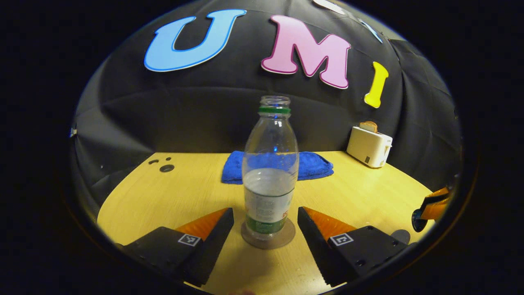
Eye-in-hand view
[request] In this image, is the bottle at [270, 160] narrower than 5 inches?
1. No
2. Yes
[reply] 2
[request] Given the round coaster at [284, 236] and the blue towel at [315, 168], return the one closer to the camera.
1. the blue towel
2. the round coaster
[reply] 2
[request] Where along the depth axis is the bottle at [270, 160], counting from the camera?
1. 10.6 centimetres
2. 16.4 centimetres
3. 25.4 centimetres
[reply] 1
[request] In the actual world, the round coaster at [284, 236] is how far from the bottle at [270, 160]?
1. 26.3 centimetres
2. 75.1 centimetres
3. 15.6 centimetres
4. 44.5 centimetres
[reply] 3
